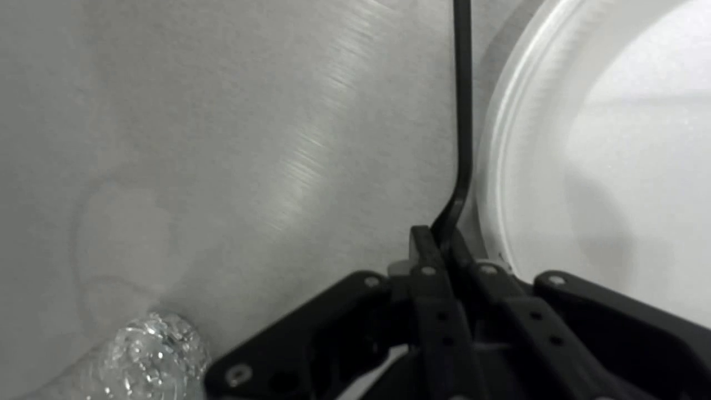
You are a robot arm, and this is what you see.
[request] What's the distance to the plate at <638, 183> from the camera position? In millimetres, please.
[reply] It's 178 millimetres away.
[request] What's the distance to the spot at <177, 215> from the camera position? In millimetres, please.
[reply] It's 255 millimetres away.
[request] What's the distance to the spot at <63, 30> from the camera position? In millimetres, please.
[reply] It's 239 millimetres away.
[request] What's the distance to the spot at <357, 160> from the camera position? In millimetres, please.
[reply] It's 213 millimetres away.
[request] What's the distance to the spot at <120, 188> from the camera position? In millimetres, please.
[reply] It's 261 millimetres away.
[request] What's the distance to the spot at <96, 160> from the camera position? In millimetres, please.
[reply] It's 260 millimetres away.
